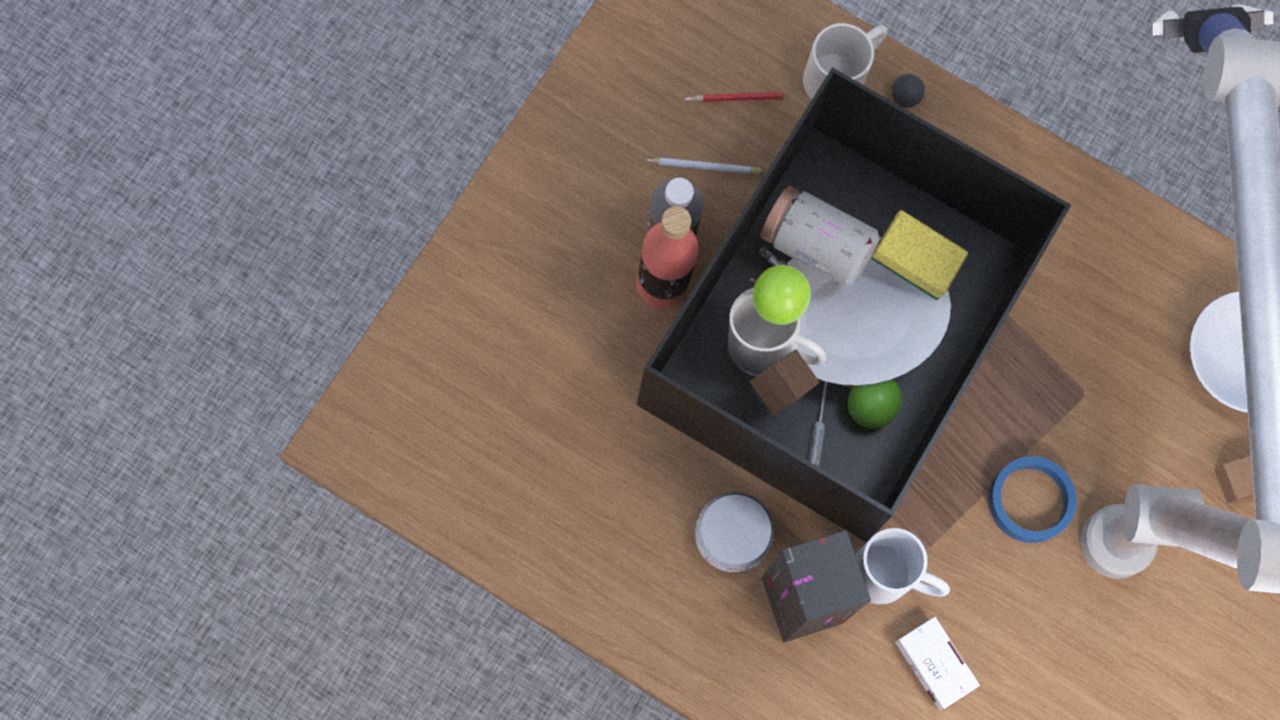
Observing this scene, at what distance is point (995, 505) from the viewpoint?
7.332 ft

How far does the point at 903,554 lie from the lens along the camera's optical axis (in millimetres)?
2224

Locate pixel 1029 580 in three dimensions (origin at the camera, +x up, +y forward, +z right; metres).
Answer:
(-0.246, 2.241, 0.434)

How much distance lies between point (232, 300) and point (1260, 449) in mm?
1864

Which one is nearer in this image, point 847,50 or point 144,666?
point 847,50

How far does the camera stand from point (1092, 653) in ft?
7.30

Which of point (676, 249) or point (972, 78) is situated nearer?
point (676, 249)

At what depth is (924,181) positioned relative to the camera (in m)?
2.32

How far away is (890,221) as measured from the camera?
2.33 metres

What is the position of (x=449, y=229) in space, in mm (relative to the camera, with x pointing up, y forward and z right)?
(150, 2308, -219)

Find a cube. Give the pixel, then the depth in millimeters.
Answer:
(784, 382), 2139 millimeters

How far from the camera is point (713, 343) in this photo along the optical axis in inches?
90.05

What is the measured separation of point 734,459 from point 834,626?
0.21m

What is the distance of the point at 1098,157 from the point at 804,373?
133.3cm

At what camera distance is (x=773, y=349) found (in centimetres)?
215.9

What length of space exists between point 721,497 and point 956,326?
0.35m

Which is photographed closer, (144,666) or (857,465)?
(857,465)

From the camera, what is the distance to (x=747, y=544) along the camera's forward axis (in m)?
2.20
